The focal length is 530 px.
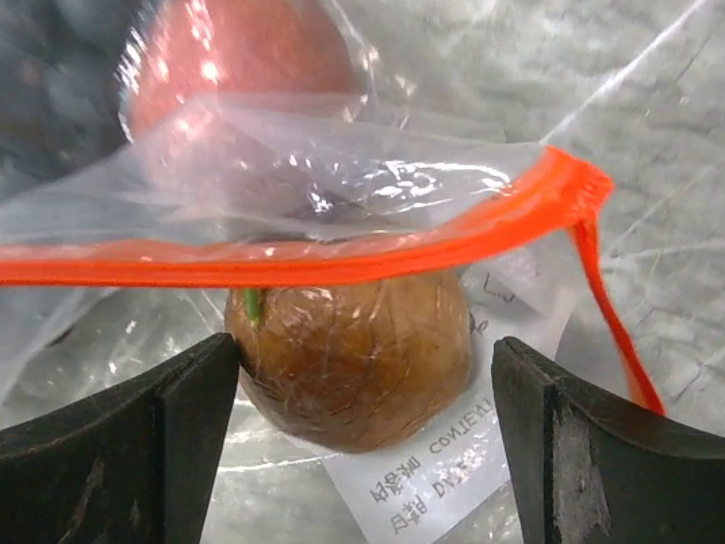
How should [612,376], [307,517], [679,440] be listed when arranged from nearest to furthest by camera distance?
[679,440] < [612,376] < [307,517]

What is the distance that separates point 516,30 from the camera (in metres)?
0.15

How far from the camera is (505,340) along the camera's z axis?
0.14m

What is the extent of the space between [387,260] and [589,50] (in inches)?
3.24

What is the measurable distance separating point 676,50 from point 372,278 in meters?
0.10

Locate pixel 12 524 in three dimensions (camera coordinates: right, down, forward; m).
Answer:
(-0.039, 0.028, 0.060)

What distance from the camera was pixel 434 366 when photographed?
0.14 m

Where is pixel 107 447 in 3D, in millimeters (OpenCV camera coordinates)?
(-38, 26, 81)

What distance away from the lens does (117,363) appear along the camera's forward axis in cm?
19.6

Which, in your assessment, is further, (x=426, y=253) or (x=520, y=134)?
(x=520, y=134)

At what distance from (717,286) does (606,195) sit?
0.124 ft

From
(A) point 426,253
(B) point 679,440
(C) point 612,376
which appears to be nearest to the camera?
(B) point 679,440

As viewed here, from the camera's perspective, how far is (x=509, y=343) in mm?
133

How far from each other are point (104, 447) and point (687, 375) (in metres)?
0.14

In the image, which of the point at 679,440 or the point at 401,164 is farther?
the point at 401,164

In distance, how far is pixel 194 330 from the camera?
18.5cm

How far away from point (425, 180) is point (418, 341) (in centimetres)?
4.2

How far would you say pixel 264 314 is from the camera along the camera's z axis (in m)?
0.13

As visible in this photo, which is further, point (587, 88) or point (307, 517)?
point (307, 517)

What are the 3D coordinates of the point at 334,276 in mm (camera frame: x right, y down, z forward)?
(-6, 1, 125)

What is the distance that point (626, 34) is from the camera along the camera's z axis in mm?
140

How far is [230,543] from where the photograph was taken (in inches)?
7.37

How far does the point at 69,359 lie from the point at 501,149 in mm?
172
